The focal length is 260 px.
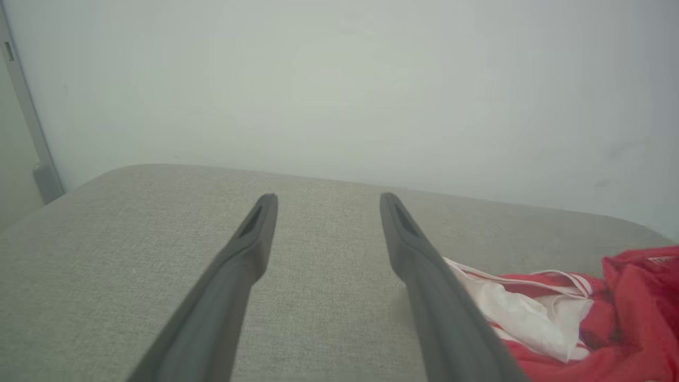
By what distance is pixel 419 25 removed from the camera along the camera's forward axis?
1.668 ft

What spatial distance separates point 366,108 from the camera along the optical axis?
579 millimetres

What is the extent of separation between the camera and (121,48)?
51.7 cm

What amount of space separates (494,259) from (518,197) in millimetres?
466

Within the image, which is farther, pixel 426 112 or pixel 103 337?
pixel 426 112

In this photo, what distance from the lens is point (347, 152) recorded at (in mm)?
625

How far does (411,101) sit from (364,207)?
0.306 m

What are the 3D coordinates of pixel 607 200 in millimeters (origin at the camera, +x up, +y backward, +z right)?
(-48, -696, 763)

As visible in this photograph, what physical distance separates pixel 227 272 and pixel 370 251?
0.254 metres

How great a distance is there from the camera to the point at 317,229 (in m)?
0.329

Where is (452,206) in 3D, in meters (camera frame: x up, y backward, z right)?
(-0.040, -0.438, 0.194)

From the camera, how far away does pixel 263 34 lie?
1.678ft

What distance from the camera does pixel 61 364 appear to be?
0.168 metres

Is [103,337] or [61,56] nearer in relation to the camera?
[103,337]

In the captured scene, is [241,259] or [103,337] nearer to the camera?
[241,259]

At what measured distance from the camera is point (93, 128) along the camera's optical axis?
592mm

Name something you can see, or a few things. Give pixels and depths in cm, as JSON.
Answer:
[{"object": "garment", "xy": [572, 313], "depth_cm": 21.0}]

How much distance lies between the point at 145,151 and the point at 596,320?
2.707 ft
